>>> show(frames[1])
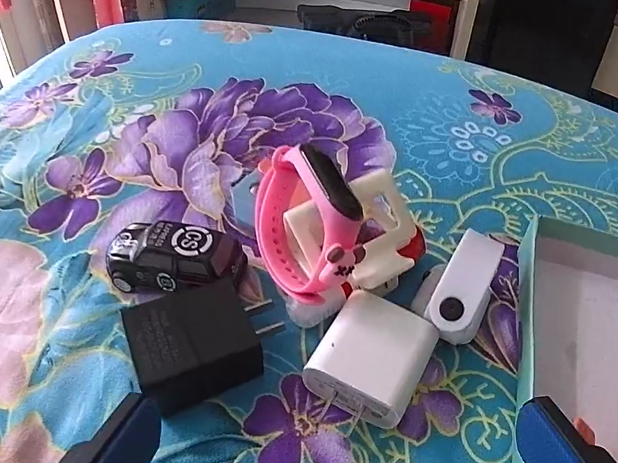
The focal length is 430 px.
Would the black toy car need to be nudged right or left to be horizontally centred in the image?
Right
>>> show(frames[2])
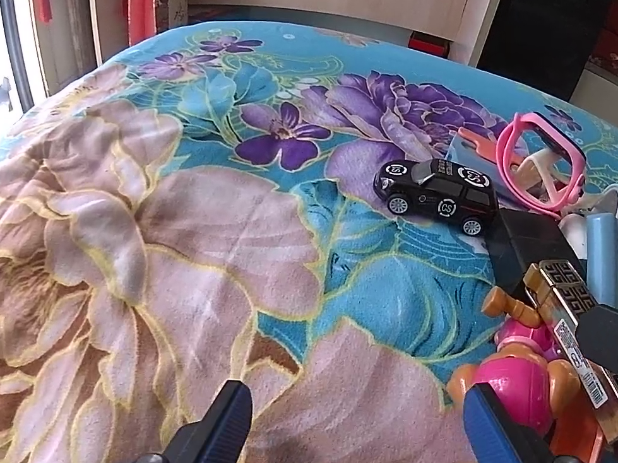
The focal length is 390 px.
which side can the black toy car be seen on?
Right
